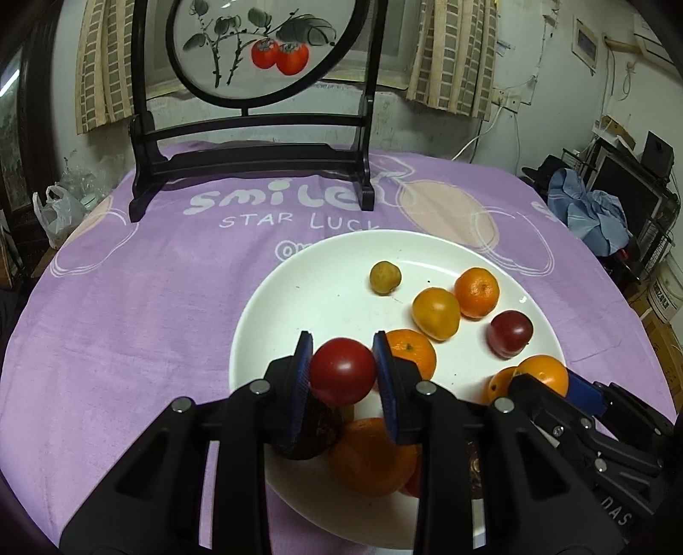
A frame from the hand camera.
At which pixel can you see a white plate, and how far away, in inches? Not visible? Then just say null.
(324, 273), 8.8 inches
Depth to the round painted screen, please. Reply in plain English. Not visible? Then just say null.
From where the picture was taken, the round painted screen is about 9.4 inches away.
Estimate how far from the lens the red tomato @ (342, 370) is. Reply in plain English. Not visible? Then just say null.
Along the camera's viewing axis, the red tomato @ (342, 370) is 3.9 inches out.
